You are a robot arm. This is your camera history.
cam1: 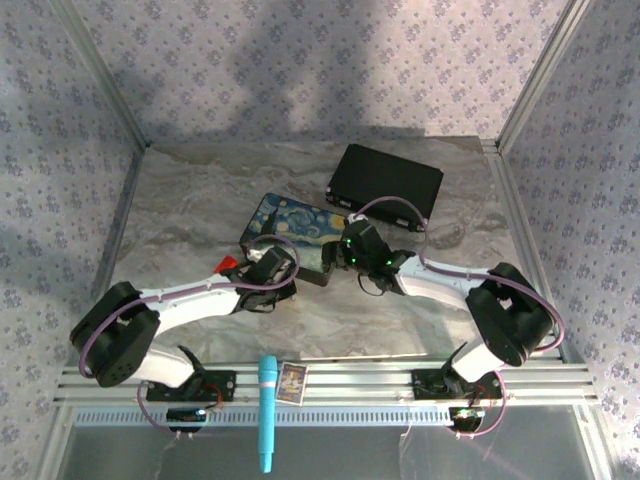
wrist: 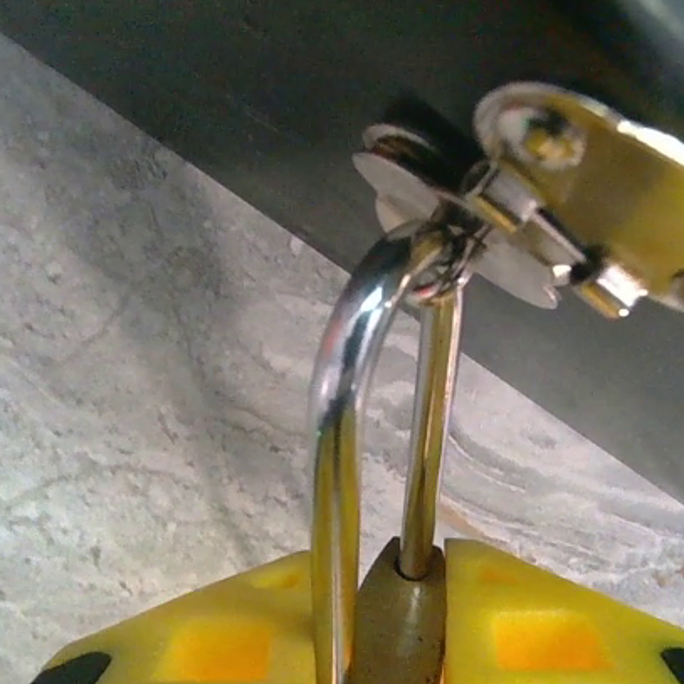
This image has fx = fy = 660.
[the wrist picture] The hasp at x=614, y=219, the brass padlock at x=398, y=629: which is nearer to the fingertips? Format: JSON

{"answer": "brass padlock"}

